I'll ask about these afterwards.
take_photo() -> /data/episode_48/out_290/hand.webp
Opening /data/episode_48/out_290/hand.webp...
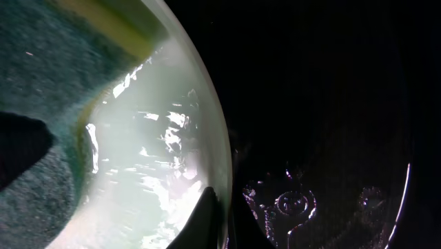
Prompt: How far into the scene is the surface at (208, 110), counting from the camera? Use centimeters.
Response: 9.2 centimeters.

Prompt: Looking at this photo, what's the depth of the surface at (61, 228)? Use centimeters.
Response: 12.0 centimeters.

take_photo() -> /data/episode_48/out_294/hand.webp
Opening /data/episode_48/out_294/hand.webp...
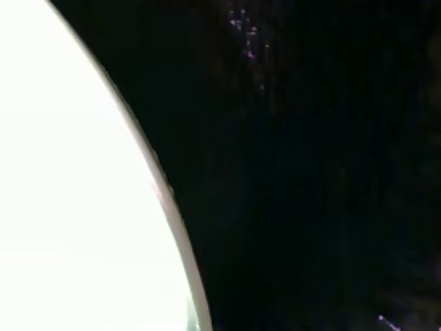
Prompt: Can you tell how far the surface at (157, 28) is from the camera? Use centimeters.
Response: 8.5 centimeters.

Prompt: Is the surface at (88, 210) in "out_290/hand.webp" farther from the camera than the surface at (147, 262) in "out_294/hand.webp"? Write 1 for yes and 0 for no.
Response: 1

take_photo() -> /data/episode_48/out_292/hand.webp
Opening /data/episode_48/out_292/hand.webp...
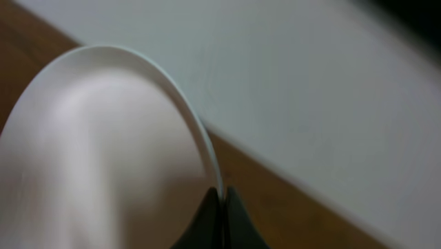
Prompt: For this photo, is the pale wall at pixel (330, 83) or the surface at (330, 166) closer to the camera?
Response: The pale wall at pixel (330, 83).

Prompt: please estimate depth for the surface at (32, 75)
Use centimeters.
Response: 39.3 centimeters.

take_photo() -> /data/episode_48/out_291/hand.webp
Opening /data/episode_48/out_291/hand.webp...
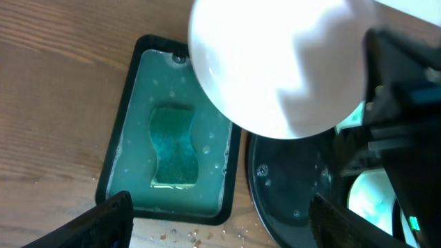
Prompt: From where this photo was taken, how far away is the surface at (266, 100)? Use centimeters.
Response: 25.7 centimeters.

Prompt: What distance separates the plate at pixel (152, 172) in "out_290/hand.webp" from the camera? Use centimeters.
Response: 10.4 centimeters.

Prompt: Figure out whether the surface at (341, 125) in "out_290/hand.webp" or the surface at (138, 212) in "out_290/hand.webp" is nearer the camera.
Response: The surface at (341, 125) in "out_290/hand.webp".

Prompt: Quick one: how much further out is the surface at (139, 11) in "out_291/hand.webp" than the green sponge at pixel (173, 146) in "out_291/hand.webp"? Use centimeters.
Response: 6.6 centimeters.

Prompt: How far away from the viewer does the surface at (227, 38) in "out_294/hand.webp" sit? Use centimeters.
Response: 8.4 centimeters.

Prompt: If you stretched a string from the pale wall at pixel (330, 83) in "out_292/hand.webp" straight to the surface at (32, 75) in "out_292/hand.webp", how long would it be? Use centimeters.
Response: 55.8 centimeters.

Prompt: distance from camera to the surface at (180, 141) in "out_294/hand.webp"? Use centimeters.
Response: 9.1 centimeters.

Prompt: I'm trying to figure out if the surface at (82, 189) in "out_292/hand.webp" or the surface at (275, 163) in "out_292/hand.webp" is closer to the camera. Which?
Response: The surface at (82, 189) in "out_292/hand.webp".

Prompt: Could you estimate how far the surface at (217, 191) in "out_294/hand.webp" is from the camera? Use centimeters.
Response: 9.3 centimeters.

